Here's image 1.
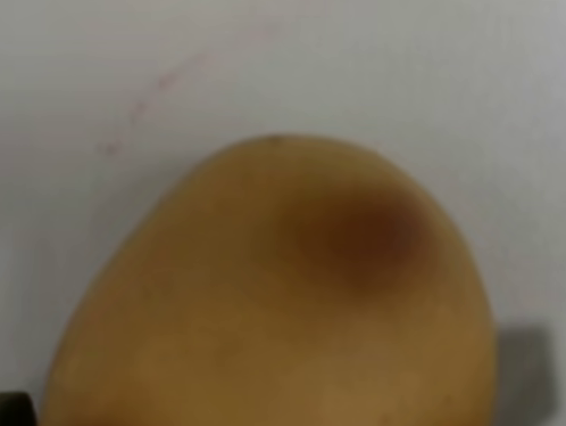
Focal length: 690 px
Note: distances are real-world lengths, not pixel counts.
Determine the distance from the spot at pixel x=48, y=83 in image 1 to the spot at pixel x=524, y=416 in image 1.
Approximately 107 mm
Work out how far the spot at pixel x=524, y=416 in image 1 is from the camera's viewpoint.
Approximately 131 mm
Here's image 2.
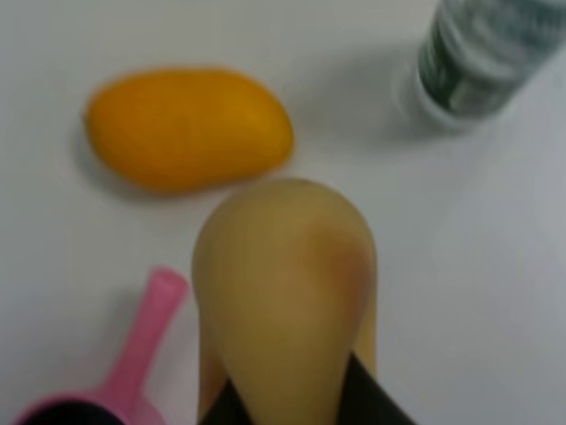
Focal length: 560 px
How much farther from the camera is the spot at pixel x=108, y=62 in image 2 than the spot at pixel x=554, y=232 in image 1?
231 mm
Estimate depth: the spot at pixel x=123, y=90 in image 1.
Approximately 123 mm
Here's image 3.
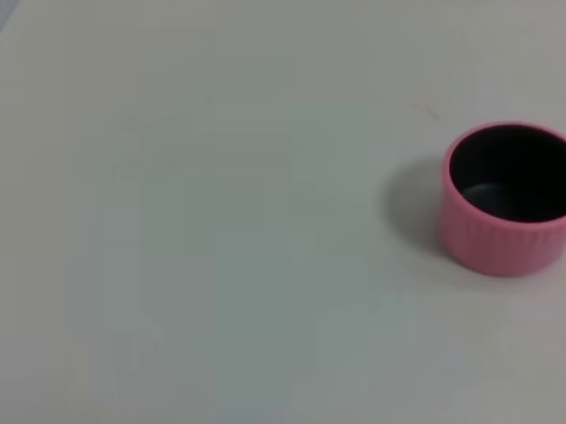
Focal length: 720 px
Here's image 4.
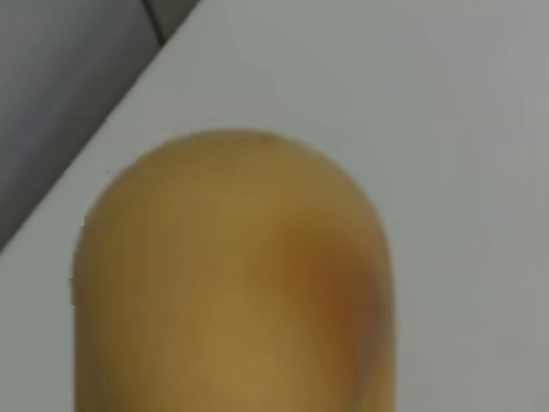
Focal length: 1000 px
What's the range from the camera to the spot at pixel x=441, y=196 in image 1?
Approximately 126 mm
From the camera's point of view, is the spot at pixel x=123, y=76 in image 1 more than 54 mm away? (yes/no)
Yes
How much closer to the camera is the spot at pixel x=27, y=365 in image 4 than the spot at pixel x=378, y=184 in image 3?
172 mm
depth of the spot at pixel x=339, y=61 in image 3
Approximately 604 mm
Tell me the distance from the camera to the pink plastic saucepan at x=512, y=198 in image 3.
Approximately 464 mm
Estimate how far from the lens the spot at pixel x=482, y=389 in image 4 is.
Approximately 326 mm
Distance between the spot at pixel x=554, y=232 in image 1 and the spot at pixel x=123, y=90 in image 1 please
Approximately 81 mm
